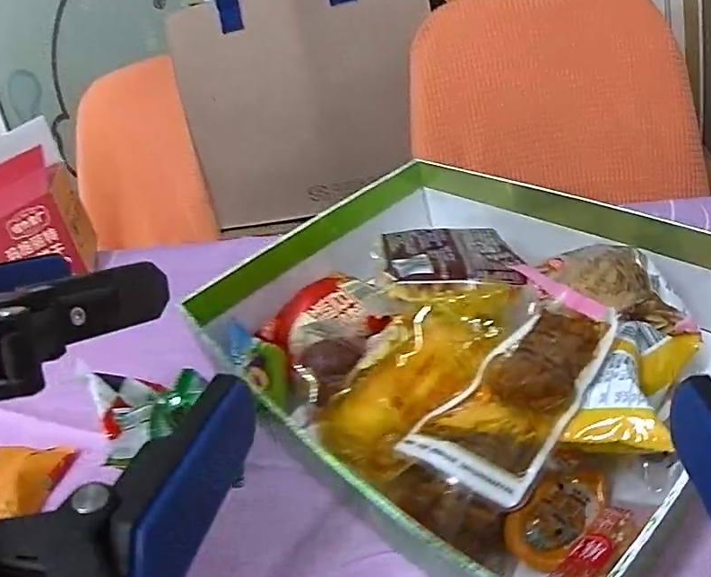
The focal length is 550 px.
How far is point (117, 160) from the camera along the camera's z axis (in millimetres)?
949

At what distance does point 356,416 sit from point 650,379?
0.414 ft

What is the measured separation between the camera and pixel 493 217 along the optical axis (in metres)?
0.369

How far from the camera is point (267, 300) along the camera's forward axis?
0.361 meters

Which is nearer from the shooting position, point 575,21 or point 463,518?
point 463,518

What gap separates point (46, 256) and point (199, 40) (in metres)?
0.662

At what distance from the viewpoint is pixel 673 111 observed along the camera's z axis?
0.556 m

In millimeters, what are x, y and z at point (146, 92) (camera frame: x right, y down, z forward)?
(-387, -334, 896)

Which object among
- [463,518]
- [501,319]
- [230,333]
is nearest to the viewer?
[463,518]

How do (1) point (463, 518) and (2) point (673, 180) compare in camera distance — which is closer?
(1) point (463, 518)

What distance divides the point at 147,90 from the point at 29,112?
73.6 cm

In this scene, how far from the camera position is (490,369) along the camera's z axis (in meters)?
0.222

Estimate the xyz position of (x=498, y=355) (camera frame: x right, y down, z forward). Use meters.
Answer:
(0.059, 0.028, 0.224)

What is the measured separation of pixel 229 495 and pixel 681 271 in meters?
0.277

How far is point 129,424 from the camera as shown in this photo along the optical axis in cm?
29.9

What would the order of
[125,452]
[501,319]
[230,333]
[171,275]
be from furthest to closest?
[171,275], [230,333], [125,452], [501,319]

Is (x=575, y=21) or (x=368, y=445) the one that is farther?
(x=575, y=21)

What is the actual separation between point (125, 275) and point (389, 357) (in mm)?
115

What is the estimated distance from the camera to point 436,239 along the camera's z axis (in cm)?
32.8

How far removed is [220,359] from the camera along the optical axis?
0.941 feet

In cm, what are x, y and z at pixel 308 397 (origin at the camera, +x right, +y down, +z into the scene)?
(-2.3, 5.2, 26.2)

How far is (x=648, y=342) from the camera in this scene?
217 millimetres

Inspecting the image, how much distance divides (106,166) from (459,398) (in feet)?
3.100
